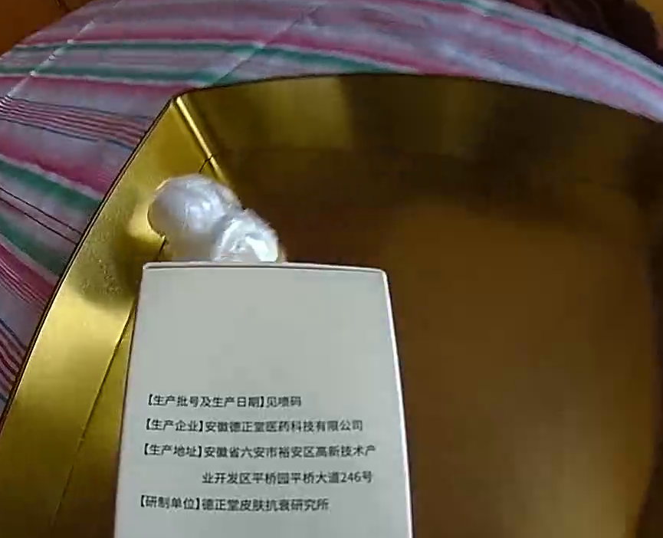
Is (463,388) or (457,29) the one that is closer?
(463,388)

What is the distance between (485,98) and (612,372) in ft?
0.427

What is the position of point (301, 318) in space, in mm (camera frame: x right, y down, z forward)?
(-6, 9, 90)

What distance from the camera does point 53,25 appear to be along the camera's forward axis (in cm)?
56.2

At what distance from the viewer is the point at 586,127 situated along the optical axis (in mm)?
192

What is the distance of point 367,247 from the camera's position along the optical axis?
221 mm

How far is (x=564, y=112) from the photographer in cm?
19.1

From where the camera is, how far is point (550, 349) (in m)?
0.181

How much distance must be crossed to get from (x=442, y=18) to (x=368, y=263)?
9.68 inches

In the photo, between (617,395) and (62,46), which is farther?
(62,46)

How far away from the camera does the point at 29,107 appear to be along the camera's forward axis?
1.347 ft

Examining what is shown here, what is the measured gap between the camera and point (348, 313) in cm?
9.2

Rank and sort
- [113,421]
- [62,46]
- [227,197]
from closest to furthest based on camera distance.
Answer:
[113,421]
[227,197]
[62,46]

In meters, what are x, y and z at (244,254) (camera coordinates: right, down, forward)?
(-0.038, -0.007, 0.207)

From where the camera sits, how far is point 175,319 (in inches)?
3.42

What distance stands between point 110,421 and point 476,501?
16.2cm

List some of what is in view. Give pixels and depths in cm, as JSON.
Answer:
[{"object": "cream carton", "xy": [263, 504], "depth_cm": 7.0}]
